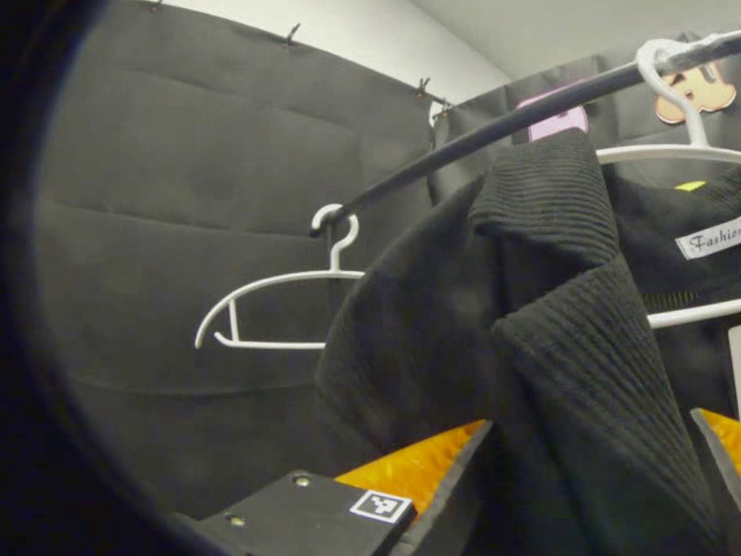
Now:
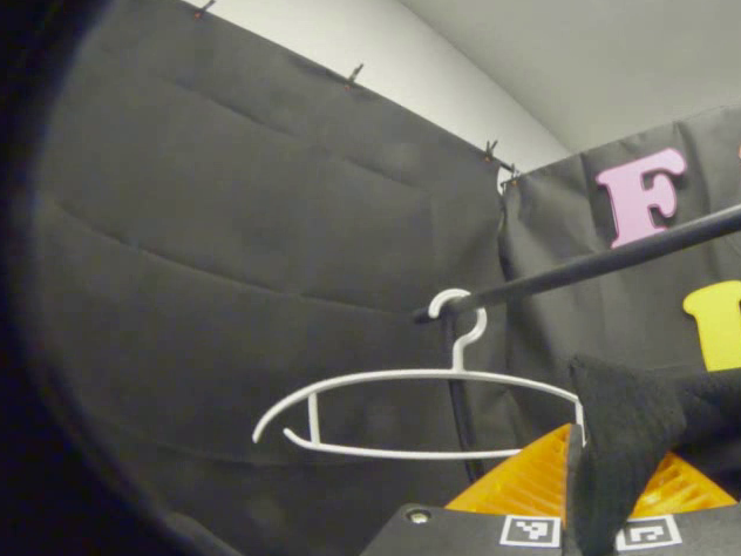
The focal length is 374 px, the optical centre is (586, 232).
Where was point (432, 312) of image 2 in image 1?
[314, 224]
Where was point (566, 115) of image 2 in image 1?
[511, 49]
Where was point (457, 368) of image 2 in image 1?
[334, 269]
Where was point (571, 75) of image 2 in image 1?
[514, 11]
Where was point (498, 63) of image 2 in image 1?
[442, 3]
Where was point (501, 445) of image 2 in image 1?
hidden
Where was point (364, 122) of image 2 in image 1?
[300, 73]
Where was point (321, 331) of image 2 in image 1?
[264, 261]
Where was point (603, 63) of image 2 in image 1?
out of view
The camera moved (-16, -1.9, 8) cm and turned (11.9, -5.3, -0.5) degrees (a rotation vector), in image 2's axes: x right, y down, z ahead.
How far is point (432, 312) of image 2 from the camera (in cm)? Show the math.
In image 1: (314, 224)
Lens distortion: too large to triangulate
Depth by eye ≈ 35.0 cm
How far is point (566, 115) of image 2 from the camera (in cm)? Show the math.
In image 1: (511, 49)
Lens distortion: too large to triangulate
Depth by eye ≈ 267.6 cm
